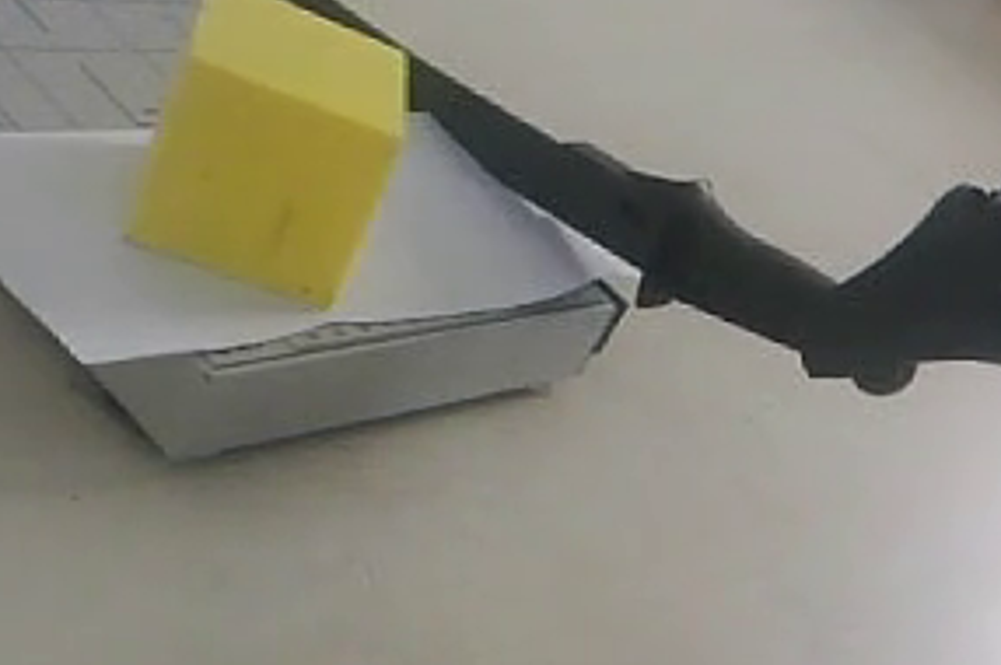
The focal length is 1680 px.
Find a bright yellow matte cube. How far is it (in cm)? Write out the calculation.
Location: (274, 152)
Endpoints: (229, 273), (321, 20)
Size in the image = sqrt((321 - 229)**2 + (273 - 20)**2) = 269 px
True size ~ 7.9 cm
Distance = focal length * true size / size in the image = 1680 * 7.9 / 269 = 49.3 cm
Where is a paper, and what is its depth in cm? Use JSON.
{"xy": [33, 197], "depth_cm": 46.6}
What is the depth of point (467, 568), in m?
0.493
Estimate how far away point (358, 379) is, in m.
0.495
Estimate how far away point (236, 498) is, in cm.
46.9
